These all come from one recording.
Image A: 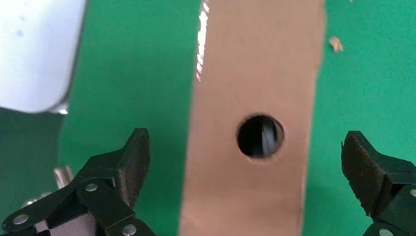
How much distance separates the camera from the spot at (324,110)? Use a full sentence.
Measured from the camera, the spot at (324,110) is 13.1 inches away.
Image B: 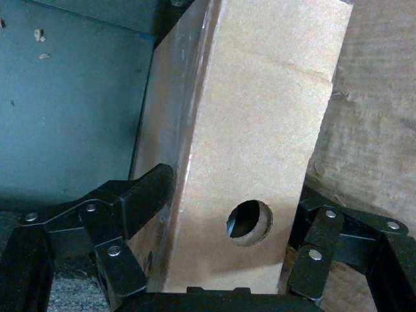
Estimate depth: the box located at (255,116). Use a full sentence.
The distance from the camera to the box located at (255,116) is 4.6 inches.
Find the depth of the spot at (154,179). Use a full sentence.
In this image, the depth of the spot at (154,179) is roughly 4.8 inches.
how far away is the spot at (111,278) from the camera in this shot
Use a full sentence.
The image puts the spot at (111,278) at a depth of 2.9 inches.
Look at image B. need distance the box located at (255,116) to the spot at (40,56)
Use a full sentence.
distance from the box located at (255,116) to the spot at (40,56) is roughly 9.1 inches
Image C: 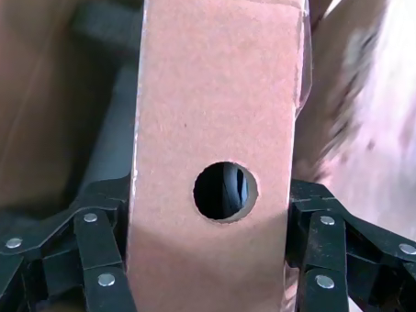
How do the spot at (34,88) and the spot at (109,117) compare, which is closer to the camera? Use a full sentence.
Comparing the spot at (34,88) with the spot at (109,117), the nearer to the camera is the spot at (34,88).
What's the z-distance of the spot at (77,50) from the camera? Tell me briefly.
The spot at (77,50) is at a depth of 18.1 inches.
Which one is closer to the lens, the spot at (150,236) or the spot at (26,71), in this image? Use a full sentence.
Between the spot at (150,236) and the spot at (26,71), the one more in the foreground is the spot at (150,236).
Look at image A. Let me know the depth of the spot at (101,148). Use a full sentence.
From the lens, the spot at (101,148) is about 13.7 inches away.
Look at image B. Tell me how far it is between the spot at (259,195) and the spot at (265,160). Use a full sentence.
The Euclidean distance from the spot at (259,195) to the spot at (265,160) measures 0.6 inches.
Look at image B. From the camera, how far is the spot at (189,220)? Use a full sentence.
The camera is separated from the spot at (189,220) by 4.5 inches.
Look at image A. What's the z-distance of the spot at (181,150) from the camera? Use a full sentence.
The image puts the spot at (181,150) at a depth of 13.2 inches.
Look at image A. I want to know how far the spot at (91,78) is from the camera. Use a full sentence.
The image puts the spot at (91,78) at a depth of 13.9 inches.
